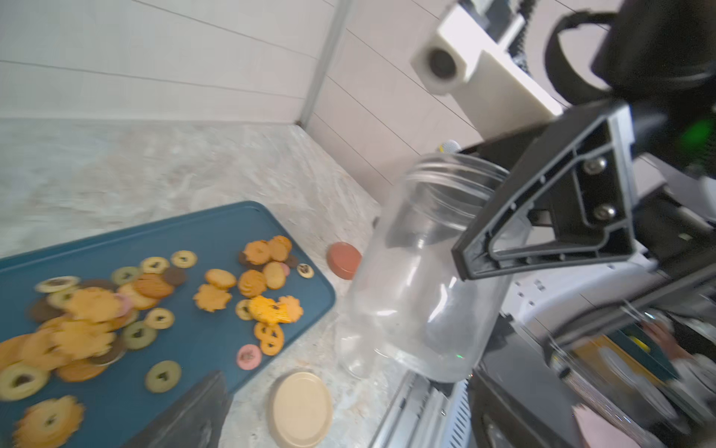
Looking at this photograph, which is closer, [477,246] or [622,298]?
[477,246]

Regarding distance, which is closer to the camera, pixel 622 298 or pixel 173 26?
pixel 173 26

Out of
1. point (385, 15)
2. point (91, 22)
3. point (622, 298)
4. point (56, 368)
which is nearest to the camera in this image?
point (56, 368)

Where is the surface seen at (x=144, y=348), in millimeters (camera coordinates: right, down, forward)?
(-230, 120, 283)

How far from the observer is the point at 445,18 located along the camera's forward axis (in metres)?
0.142

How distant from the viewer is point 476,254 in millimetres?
115

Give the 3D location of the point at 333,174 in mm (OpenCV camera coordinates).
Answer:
(-44, -167, 747)

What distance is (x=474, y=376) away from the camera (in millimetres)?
88

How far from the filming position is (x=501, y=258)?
0.117 meters

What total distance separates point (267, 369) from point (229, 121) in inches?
23.41

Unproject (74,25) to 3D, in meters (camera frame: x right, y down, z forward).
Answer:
(-0.429, -0.310, 0.395)

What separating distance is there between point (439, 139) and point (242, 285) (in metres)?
0.614

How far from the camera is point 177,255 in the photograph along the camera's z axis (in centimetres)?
36.5

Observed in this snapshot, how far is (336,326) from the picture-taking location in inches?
16.76

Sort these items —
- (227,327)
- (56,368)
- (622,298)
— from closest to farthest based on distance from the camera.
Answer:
(56,368) → (227,327) → (622,298)

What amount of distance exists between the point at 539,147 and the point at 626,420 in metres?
0.873

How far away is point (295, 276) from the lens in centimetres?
44.5

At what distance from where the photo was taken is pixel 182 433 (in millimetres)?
69

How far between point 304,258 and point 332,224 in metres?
0.138

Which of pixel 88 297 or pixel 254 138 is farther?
pixel 254 138

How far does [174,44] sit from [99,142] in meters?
0.233

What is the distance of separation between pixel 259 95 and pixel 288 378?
694 millimetres

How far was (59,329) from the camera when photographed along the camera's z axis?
0.248 m
